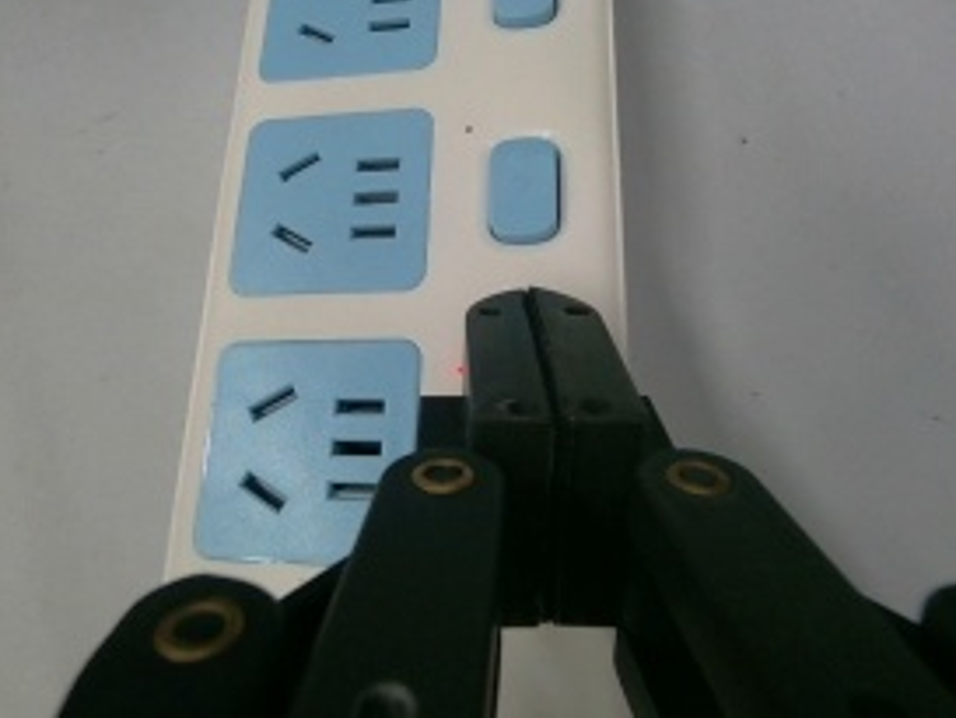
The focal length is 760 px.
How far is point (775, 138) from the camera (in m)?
0.150
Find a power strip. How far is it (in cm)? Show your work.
Position in the image: (418, 197)
Edge pixels: (221, 205), (619, 262)
Span in the image = sqrt((619 - 221)^2 + (262 - 205)^2) = 402 px
True span: about 6.9 cm
Depth = focal length * true span / span in the image = 760 * 6.9 / 402 = 13.0 cm
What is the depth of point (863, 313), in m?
0.135
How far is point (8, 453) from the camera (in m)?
0.159
